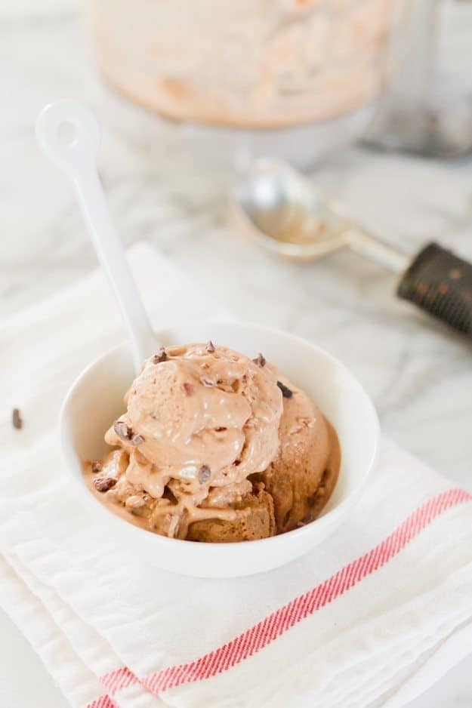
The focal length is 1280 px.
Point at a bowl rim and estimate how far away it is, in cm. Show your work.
Location: (236, 544)
Edge pixels: (61, 444), (376, 454)
Size in the image = √((376 − 61)² + (454 − 444)²) = 315 px
Actual size ≈ 11.2 cm
Distance from the camera = focal length × actual size / size in the image = 1280 × 11.2 / 315 = 45.5 cm
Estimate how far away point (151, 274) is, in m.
0.627
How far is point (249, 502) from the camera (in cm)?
47.0
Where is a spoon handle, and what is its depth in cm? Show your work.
Location: (79, 166)
Edge pixels: (57, 103), (147, 354)
Size in the image = √((147 − 57)² + (354 − 103)²) = 267 px
Actual size ≈ 10.4 cm
Distance from the camera = focal length × actual size / size in the image = 1280 × 10.4 / 267 = 49.9 cm
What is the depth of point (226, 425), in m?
0.452
